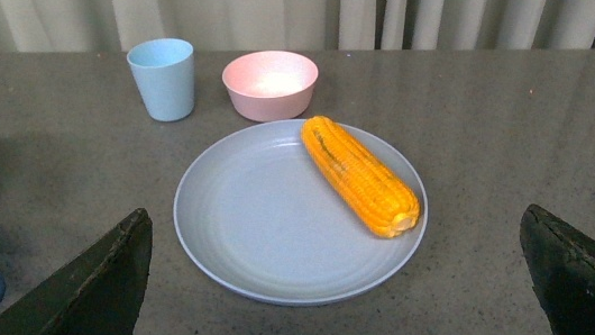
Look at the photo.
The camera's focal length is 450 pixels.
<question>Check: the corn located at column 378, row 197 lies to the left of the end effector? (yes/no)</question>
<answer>No.</answer>
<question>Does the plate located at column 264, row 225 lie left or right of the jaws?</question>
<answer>left</answer>
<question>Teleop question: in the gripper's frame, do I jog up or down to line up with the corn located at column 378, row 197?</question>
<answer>down</answer>
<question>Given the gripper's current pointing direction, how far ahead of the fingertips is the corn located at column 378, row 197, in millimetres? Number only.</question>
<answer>217</answer>
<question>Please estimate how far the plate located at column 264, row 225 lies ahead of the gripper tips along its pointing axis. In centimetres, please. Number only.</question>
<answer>22.5</answer>
